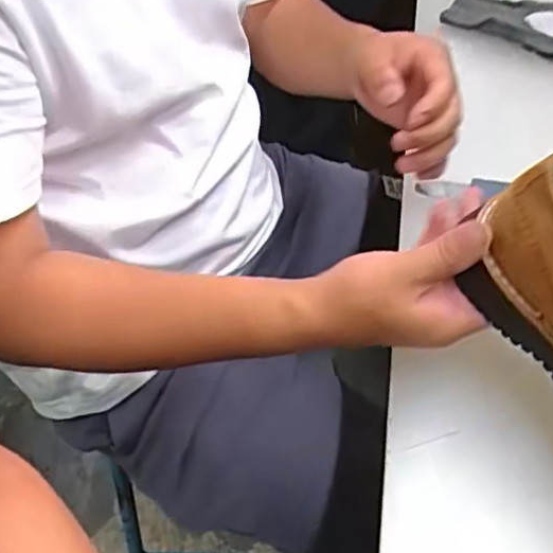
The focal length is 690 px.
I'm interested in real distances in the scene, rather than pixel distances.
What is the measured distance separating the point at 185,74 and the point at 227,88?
73mm

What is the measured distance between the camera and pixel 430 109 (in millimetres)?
485

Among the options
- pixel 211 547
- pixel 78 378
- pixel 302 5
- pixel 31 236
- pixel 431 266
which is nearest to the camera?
pixel 431 266

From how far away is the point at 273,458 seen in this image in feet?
1.90

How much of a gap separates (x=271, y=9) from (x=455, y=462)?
0.50m

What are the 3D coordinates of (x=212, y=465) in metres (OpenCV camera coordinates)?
(-0.053, 0.155, 0.575)

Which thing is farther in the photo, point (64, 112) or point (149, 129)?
point (149, 129)

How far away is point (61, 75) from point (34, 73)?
0.068 feet

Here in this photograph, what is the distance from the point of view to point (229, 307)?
0.45 meters

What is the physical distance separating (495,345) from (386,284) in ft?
0.26

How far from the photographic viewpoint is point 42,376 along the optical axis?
2.143 feet

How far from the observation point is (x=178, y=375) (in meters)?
0.63

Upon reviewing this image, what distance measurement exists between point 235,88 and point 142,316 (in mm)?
272

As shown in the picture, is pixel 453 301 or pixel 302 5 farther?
pixel 302 5

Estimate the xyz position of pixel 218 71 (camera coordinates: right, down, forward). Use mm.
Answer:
(-51, -182, 602)

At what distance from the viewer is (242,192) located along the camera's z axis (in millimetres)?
653

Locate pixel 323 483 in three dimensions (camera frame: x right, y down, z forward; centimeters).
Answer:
(4.0, 17.4, 59.0)

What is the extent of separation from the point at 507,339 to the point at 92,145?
334mm

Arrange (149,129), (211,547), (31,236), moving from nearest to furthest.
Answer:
(31,236), (149,129), (211,547)

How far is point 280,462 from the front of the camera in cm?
58.0

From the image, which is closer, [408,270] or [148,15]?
[408,270]

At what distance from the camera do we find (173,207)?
59.0cm

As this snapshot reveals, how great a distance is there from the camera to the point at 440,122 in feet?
1.62
